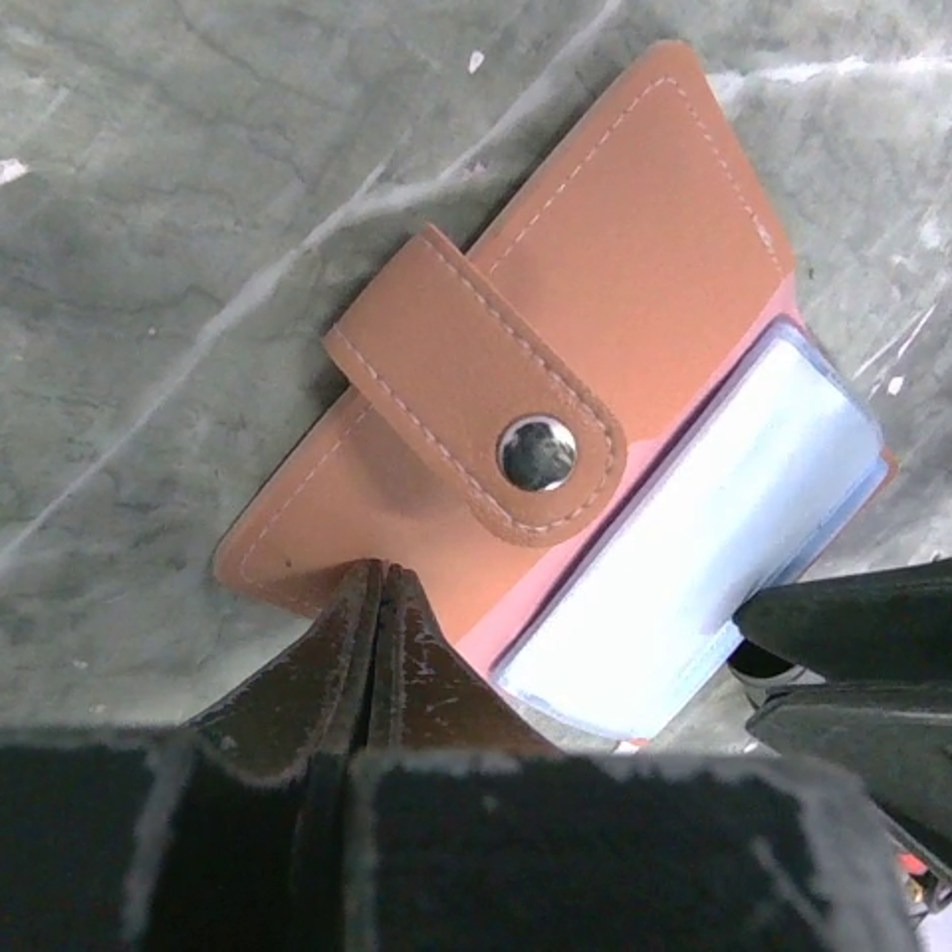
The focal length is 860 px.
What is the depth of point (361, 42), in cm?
10.7
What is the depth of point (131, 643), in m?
0.135
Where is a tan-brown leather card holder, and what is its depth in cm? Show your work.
Position in the image: (584, 326)
Opposite edges: (306, 615), (731, 133)
Size in pixels = √((731 - 306)² + (615 - 133)²) = 643 px
True size ≈ 10.4 cm
Depth = focal length × true size / size in pixels = 860 × 10.4 / 643 = 13.9 cm
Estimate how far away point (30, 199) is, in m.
0.096
